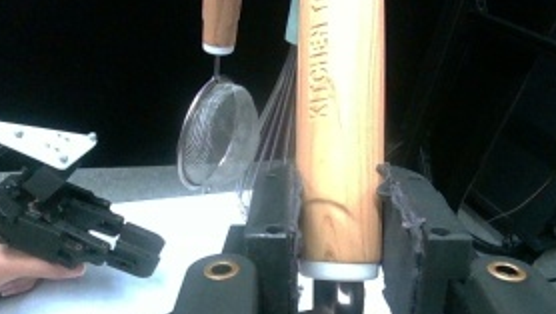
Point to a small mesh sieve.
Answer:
(217, 135)

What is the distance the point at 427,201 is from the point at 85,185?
1444 millimetres

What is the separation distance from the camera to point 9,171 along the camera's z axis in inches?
52.41

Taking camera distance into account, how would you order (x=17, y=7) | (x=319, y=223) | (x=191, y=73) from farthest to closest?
1. (x=191, y=73)
2. (x=17, y=7)
3. (x=319, y=223)

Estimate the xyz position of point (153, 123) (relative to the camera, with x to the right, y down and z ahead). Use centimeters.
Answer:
(-39.5, -10.6, 140.4)

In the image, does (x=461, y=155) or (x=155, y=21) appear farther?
(x=461, y=155)

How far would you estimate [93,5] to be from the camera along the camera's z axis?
3.829 ft

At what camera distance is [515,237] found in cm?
156.0

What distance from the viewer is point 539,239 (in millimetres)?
1539

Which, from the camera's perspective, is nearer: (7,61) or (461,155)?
(7,61)

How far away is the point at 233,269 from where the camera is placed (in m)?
0.07

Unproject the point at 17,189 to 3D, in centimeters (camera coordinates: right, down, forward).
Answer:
(-20.1, 2.5, 34.0)

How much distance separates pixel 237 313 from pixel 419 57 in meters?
1.54

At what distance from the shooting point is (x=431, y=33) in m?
1.45

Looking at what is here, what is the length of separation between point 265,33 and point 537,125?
3.042ft

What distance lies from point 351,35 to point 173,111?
1.35 metres

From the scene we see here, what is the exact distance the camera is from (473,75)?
4.463 ft

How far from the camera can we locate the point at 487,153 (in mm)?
1319
